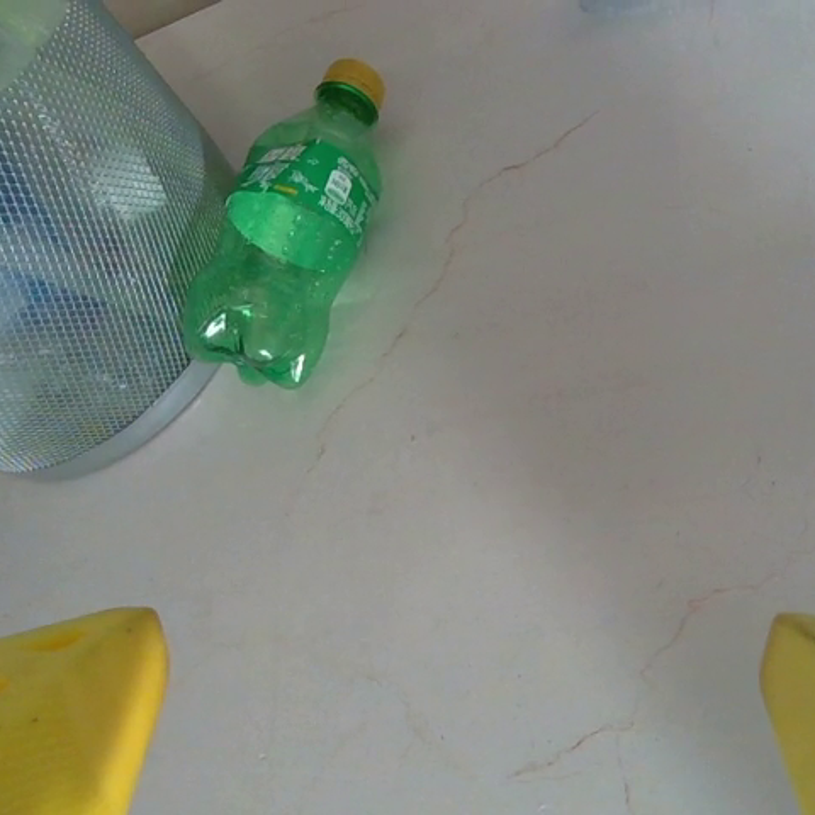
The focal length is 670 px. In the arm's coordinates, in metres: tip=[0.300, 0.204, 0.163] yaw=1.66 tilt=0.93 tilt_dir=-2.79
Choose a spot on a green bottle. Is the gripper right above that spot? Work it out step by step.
Green bottle: pixel (257, 313)
Going straight down, the gripper lands at: (609, 679)
Gap right in the image ≈ -0.121 m
Gap up in the image ≈ 0.136 m
Image right, in the arm's axes = (cos(yaw), sin(yaw)) = (cos(1.66), sin(1.66)) = (-0.089, 0.996)
Image up, in the arm's axes = (-sin(yaw), cos(yaw)) = (-0.996, -0.089)
Move = gap right × image right + gap up × image up = -0.121 × (-0.089, 0.996) + 0.136 × (-0.996, -0.089) = (-0.125, -0.133) m
New position = tip + move = (0.300, 0.204) + (-0.125, -0.133) = (0.175, 0.071) m
Length of the move = √((-0.125)² + (-0.133)²) = 0.183 m
Lined up (within 0.02 m)? 0.183 ≥ 0.02, so no
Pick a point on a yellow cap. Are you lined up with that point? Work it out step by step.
Yellow cap: pixel (359, 75)
Going straight down, the gripper lands at: (609, 679)
Gap right in the image ≈ -0.089 m
Gap up in the image ≈ 0.266 m
Image right, in the arm's axes = (cos(yaw), sin(yaw)) = (cos(1.66), sin(1.66)) = (-0.089, 0.996)
Image up, in the arm's axes = (-sin(yaw), cos(yaw)) = (-0.996, -0.089)
Move = gap right × image right + gap up × image up = -0.089 × (-0.089, 0.996) + 0.266 × (-0.996, -0.089) = (-0.257, -0.112) m
New position = tip + move = (0.300, 0.204) + (-0.257, -0.112) = (0.043, 0.092) m
Length of the move = √((-0.257)² + (-0.112)²) = 0.280 m
Lined up (within 0.02 m)? 0.280 ≥ 0.02, so no
